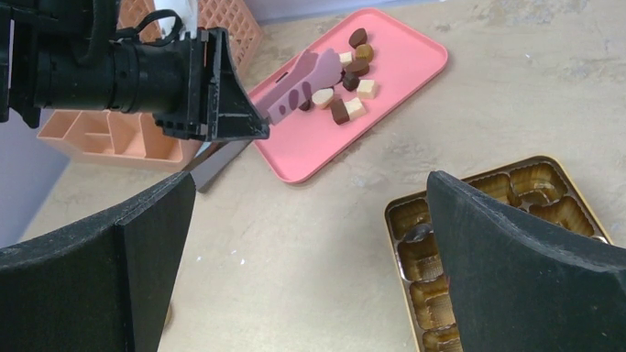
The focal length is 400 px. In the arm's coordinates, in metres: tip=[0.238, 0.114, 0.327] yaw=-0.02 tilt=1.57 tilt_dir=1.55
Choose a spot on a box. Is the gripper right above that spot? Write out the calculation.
Box: pixel (550, 173)
Going straight down, the gripper lands at: (426, 334)
Offset right in the picture ≈ 0.144 m
Offset up in the picture ≈ 0.138 m
Picture right, in the arm's axes = (cos(yaw), sin(yaw)) = (cos(-0.02), sin(-0.02)) = (1.000, -0.020)
Picture up, in the arm's axes = (-sin(yaw), cos(yaw)) = (0.020, 1.000)
Move = offset right × picture right + offset up × picture up = 0.144 × (1.000, -0.020) + 0.138 × (0.020, 1.000) = (0.147, 0.135) m
Target = tip + move = (0.238, 0.114) + (0.147, 0.135) = (0.385, 0.249) m
Distance to move = √(0.147² + 0.135²) = 0.200 m
Lined up (within 0.02 m)? 0.200 ≥ 0.02, so no
